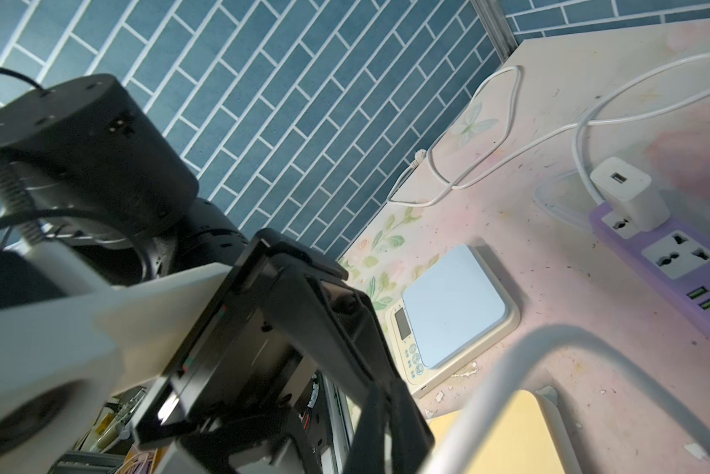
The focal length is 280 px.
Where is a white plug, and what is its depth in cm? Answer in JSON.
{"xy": [625, 186], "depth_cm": 24.3}
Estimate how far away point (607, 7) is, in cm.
45.2
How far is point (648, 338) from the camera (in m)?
0.253
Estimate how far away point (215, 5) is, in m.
0.483
